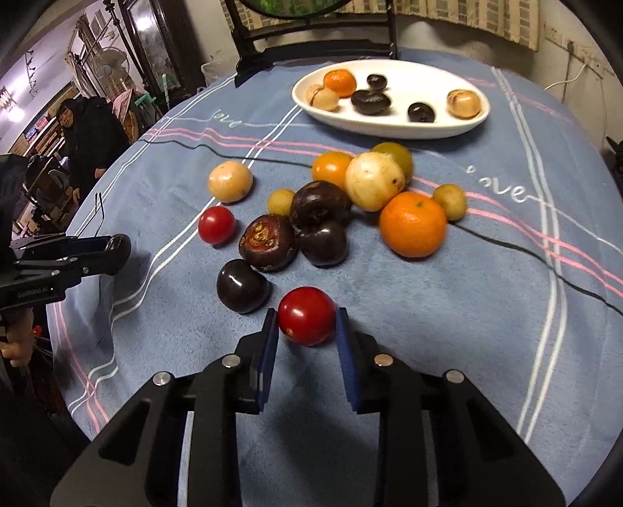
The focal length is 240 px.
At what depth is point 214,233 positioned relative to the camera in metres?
0.176

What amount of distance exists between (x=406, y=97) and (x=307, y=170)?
19.4 centimetres

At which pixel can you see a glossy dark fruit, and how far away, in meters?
(241, 286), 0.141 meters

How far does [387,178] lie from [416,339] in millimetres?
96

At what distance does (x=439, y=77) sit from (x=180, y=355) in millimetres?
461

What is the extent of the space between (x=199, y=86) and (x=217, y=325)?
66.04 inches

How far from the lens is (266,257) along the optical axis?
0.512 feet

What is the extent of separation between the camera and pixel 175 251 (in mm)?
195

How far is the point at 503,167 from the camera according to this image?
167 mm

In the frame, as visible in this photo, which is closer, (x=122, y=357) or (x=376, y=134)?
(x=122, y=357)

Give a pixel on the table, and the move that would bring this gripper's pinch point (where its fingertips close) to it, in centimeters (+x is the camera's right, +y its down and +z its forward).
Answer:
(428, 351), offset (6.6, 1.8, -1.5)

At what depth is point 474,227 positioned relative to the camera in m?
0.146

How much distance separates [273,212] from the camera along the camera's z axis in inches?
7.04

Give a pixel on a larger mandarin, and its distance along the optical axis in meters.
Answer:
[412,224], 0.130 meters

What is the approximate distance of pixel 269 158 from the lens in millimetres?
237

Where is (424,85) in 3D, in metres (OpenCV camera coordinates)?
(0.174, -0.254, 0.262)

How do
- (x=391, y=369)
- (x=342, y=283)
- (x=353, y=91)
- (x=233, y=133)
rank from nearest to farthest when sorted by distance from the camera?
(x=391, y=369), (x=342, y=283), (x=353, y=91), (x=233, y=133)

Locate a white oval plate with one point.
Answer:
(389, 124)

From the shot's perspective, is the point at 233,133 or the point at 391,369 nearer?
the point at 391,369

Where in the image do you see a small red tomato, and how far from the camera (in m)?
[306, 315], 0.114 m

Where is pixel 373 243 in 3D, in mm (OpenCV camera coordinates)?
(45, -7, 160)

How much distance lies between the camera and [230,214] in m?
0.182
